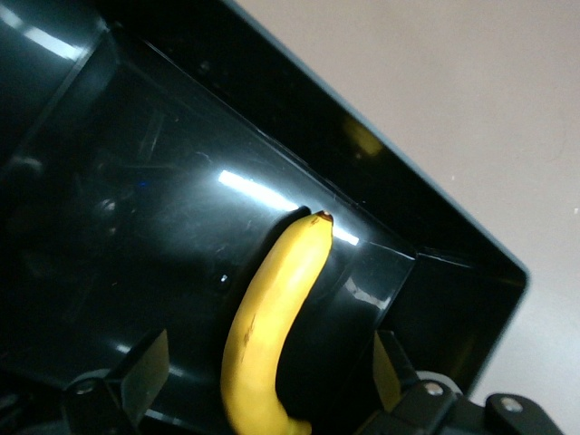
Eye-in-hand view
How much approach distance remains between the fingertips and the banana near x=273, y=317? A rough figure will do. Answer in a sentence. The gripper's remaining advance to be level with the banana near x=273, y=317 is 0.07 m.
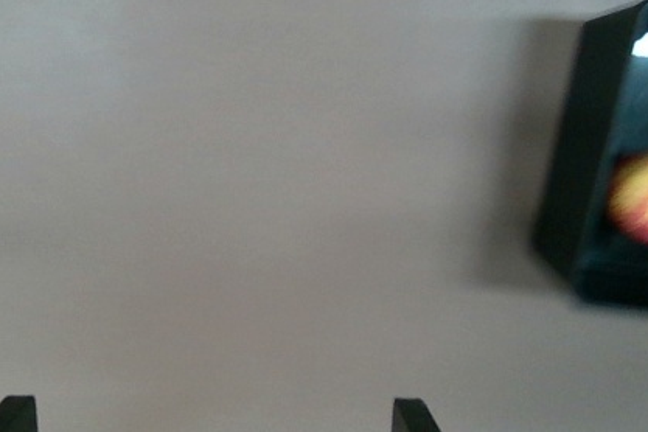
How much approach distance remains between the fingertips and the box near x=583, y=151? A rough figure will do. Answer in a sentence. The gripper's remaining advance to be level with the box near x=583, y=151 is 0.33 m.
